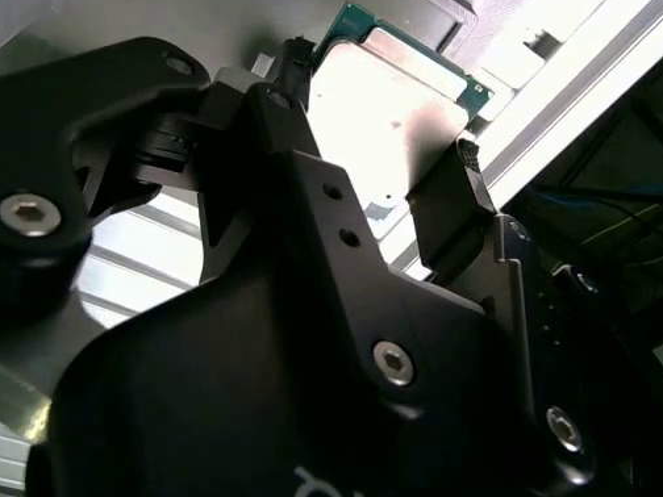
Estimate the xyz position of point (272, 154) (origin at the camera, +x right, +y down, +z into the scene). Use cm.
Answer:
(-1.1, -1.8, 9.9)

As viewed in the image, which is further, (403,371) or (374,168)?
(374,168)

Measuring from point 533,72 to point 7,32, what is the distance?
0.184 meters

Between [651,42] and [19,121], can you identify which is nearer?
[19,121]

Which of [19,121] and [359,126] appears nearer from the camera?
[19,121]

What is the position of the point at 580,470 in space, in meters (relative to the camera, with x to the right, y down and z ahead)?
(0.035, 0.031, 0.074)

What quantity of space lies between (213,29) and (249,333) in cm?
14.9

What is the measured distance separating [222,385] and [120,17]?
166 mm

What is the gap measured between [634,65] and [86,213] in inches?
8.28

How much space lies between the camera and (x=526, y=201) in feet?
4.159

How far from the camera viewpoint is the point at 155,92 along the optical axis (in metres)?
0.096

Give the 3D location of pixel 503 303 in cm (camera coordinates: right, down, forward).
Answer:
(3.3, 1.1, 10.1)

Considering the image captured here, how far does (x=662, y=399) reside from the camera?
97 millimetres

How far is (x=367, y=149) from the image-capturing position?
15.4 centimetres

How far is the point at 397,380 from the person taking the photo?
0.068 metres

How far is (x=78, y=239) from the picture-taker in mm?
65

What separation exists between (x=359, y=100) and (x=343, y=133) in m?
0.011

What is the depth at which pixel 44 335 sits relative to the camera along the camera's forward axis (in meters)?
0.065

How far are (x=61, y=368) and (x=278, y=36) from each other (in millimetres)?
155

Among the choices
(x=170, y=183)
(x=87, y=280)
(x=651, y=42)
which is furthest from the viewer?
(x=87, y=280)

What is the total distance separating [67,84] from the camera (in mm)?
85

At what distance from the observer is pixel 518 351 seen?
8.8cm

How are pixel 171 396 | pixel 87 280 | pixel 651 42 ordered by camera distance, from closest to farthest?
pixel 171 396, pixel 651 42, pixel 87 280
